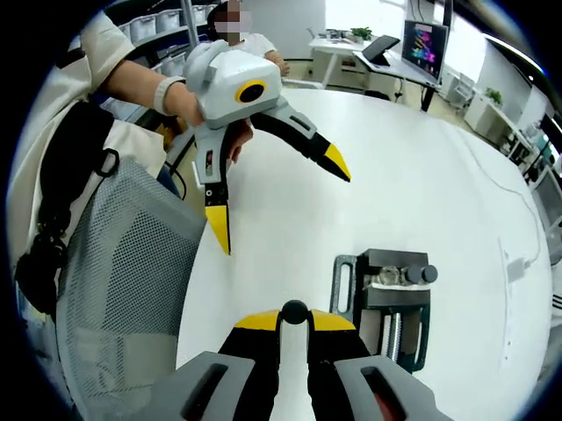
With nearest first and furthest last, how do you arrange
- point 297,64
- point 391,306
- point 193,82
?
1. point 193,82
2. point 391,306
3. point 297,64

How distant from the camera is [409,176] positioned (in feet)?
0.92

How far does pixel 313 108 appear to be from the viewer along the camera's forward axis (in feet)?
1.30

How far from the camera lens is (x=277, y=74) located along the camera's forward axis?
12.0 centimetres

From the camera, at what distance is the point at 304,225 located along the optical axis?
9.68 inches

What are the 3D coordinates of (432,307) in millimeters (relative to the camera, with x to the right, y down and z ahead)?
(194, 115, 179)

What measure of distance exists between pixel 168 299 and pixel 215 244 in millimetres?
113

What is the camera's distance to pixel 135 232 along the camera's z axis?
0.18 m

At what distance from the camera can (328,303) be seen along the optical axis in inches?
7.74

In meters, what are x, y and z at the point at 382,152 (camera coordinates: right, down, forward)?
(0.180, -0.137, 0.312)

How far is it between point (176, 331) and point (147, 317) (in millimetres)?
56

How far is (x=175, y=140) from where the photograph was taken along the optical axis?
4.436ft

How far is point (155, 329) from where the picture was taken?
0.18m

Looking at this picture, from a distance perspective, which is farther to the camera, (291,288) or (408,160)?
(408,160)

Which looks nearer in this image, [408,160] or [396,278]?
[396,278]

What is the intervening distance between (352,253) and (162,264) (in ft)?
0.84

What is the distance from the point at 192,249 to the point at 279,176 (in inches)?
6.98
